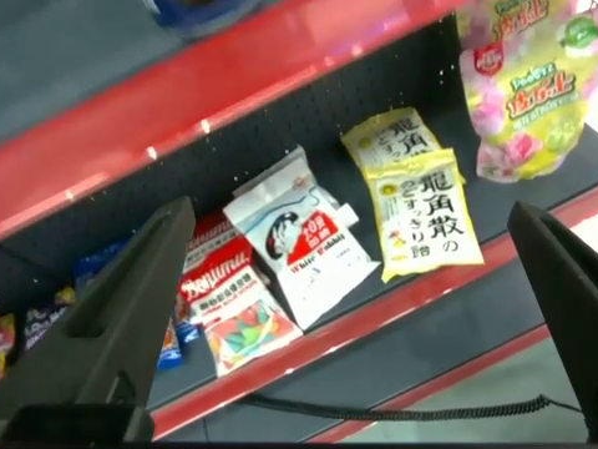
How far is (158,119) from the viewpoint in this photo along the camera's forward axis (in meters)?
0.223

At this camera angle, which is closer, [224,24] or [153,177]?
[224,24]

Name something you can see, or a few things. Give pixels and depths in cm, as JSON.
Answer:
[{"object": "yellow lozenge bag", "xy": [425, 218], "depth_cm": 55.9}, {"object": "white candy bag", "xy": [299, 243], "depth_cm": 58.1}, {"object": "pink-green pouch", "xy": [530, 81], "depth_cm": 47.4}]

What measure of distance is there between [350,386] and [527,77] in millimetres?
684

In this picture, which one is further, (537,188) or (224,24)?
(537,188)

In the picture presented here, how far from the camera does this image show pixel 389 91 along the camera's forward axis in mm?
669

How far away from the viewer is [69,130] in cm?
21.9

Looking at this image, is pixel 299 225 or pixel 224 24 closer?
pixel 224 24

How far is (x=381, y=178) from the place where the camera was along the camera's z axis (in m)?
0.623

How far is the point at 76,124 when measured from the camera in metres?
0.218

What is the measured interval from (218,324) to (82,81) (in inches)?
16.29

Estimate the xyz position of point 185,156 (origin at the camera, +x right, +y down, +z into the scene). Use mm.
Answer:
(-171, -101, 636)

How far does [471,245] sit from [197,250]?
409mm

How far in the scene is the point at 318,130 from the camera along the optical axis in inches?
26.75

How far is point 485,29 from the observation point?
1.854 ft

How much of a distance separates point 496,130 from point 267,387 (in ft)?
2.358

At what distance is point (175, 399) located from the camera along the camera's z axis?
566mm

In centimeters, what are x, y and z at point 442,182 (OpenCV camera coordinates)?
(20.7, -5.9, 58.2)
